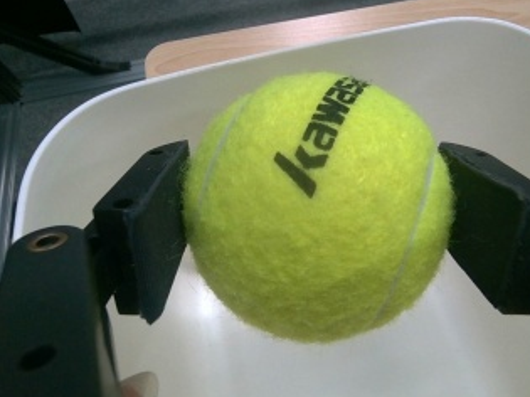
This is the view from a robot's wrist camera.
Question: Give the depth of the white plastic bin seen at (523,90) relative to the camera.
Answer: 128 millimeters

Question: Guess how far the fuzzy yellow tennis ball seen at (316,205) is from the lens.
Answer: 75 millimeters

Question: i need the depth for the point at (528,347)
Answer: 172 millimeters

